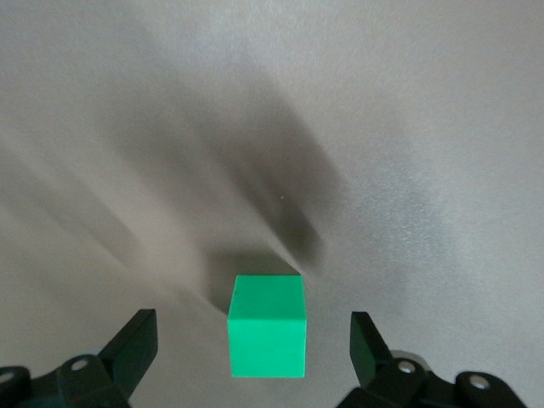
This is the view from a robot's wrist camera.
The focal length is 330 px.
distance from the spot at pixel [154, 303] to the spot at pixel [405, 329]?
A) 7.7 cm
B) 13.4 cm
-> B
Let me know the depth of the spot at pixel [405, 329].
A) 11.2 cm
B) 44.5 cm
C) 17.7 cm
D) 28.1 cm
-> C
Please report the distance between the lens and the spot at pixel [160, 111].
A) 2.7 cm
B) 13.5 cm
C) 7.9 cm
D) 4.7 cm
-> B
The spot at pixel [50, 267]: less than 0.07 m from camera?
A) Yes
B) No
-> B
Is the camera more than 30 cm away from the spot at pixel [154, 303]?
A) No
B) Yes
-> A
